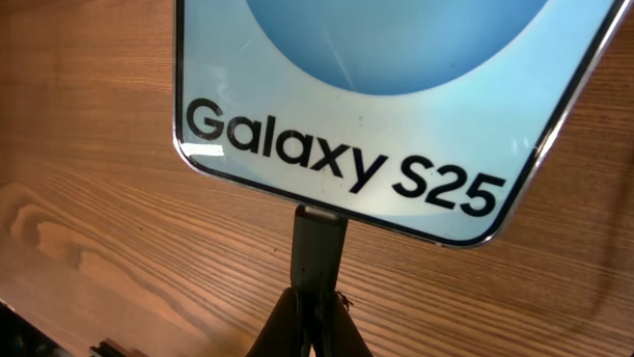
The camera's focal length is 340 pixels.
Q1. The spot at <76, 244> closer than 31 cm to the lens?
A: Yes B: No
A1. B: No

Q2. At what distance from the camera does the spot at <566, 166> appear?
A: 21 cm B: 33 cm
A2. A: 21 cm

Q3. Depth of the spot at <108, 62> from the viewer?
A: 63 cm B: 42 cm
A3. B: 42 cm

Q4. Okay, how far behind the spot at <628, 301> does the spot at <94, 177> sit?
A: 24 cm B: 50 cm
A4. A: 24 cm

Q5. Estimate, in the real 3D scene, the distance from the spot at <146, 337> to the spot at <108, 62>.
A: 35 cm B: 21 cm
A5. A: 35 cm

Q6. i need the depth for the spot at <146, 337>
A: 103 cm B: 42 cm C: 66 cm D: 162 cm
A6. B: 42 cm

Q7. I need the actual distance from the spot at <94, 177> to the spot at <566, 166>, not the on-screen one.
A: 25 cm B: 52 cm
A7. B: 52 cm

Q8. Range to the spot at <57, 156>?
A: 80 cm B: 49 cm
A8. B: 49 cm

